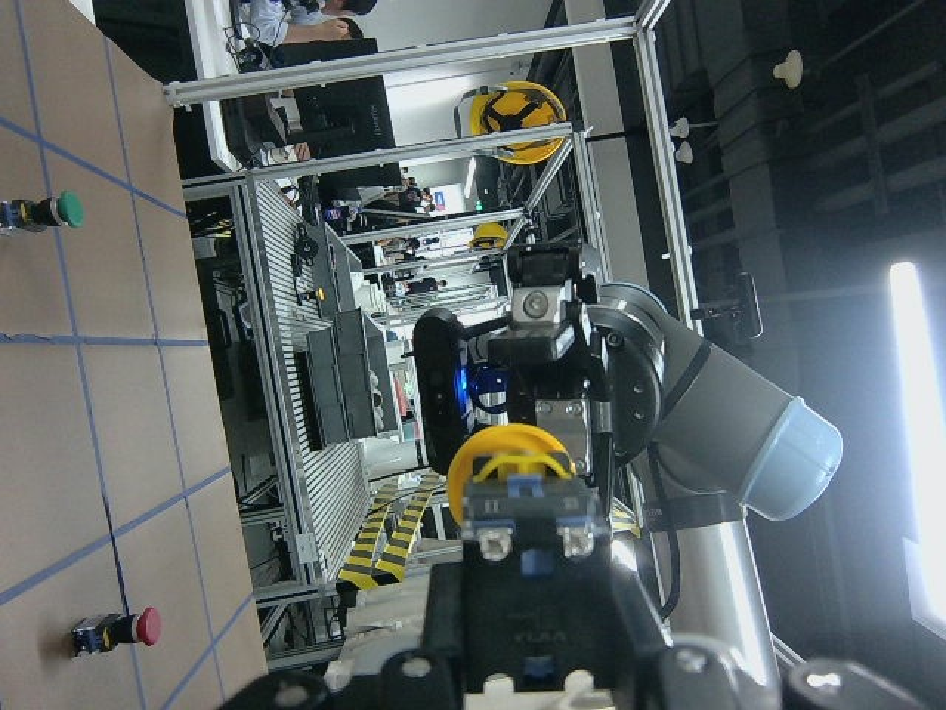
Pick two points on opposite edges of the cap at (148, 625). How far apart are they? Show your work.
Physical size ≈ 3.7 cm
Edges: (148, 608), (148, 645)
Apparent size = 645 − 608 = 37 px
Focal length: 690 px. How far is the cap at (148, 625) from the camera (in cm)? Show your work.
Depth = focal length × physical size / apparent size = 690 × 3.7 / 37 = 69.0 cm
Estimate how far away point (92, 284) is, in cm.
87.5
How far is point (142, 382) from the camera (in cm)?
97.1
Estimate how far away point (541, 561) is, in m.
0.144
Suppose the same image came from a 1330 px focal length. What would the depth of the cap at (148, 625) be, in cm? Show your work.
Depth = focal length × physical size / apparent size = 1330 × 3.7 / 37 = 133.0 cm
